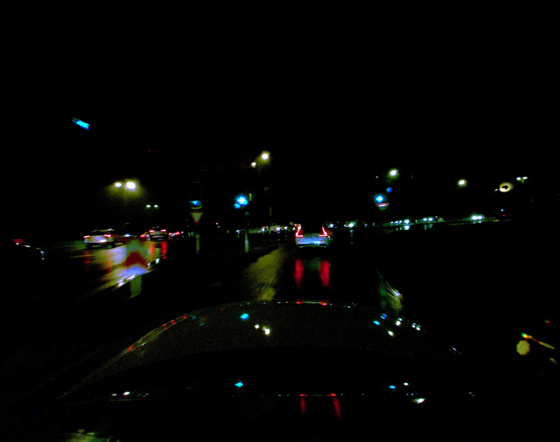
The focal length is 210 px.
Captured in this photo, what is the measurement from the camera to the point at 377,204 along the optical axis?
40.0 feet

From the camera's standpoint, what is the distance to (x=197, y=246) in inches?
588

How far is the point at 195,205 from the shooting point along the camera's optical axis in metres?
31.4

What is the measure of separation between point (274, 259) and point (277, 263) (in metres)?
0.84

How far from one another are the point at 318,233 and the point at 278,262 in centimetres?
288

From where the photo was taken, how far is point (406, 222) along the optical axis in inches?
1785

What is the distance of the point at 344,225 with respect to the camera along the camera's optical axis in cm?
3673

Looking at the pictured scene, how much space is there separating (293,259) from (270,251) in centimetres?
248

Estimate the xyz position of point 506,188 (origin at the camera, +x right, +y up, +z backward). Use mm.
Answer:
(21718, 2979, -20446)

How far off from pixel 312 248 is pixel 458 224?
68.5 feet

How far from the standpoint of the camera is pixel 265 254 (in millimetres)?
9844

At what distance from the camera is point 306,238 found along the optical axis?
1017 centimetres

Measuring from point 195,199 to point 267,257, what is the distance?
84.7 feet

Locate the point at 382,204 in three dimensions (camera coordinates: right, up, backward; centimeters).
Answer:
(568, 87, -1209)

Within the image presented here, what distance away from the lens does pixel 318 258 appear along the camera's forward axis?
28.7 ft

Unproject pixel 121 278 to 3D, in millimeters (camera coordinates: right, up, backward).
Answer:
(-4848, -1743, -6244)

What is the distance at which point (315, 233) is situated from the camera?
1005 centimetres
